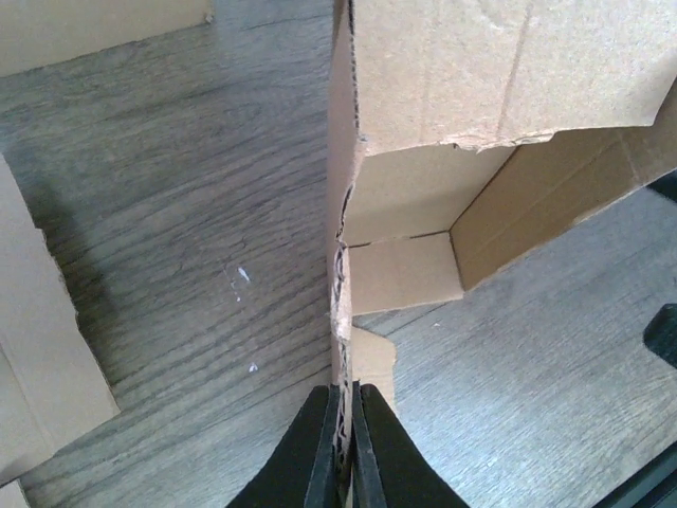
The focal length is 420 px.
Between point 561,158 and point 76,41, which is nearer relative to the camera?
point 561,158

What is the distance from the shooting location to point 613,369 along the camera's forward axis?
0.321m

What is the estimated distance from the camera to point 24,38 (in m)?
0.271

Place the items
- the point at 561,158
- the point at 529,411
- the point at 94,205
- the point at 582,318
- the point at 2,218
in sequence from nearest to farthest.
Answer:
1. the point at 561,158
2. the point at 2,218
3. the point at 94,205
4. the point at 529,411
5. the point at 582,318

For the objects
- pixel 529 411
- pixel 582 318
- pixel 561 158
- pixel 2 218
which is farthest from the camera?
pixel 582 318

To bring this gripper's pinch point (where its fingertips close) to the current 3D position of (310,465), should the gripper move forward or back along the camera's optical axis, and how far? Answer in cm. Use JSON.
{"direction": "back", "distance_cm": 3.7}

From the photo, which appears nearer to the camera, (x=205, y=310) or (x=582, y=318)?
(x=205, y=310)

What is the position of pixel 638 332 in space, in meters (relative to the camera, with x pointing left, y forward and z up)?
(-0.239, 0.332, -0.061)

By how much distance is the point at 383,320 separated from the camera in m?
0.298

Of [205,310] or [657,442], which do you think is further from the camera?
[657,442]

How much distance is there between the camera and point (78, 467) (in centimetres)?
24.6

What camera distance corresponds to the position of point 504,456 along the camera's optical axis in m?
0.291

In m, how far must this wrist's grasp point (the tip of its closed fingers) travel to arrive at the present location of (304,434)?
0.029

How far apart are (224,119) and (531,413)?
316 millimetres

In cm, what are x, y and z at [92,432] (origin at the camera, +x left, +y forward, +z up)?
(15.3, 25.1, -10.7)

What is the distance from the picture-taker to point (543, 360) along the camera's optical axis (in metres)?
0.312

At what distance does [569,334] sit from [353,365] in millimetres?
174

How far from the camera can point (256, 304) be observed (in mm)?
285

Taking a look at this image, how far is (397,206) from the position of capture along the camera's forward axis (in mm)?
227

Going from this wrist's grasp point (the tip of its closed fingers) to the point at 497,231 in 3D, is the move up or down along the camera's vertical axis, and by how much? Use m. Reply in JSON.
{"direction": "up", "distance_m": 0.048}

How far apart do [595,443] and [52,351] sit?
37.2 centimetres

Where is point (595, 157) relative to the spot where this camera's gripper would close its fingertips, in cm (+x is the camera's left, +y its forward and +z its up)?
(-8.8, 5.0, 7.0)

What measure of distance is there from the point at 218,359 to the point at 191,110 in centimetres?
18.3

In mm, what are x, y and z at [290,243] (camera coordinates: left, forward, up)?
(38, 299, 10)

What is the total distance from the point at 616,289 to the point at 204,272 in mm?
325

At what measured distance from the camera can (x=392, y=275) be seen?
28.3 centimetres

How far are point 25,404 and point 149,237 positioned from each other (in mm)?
122
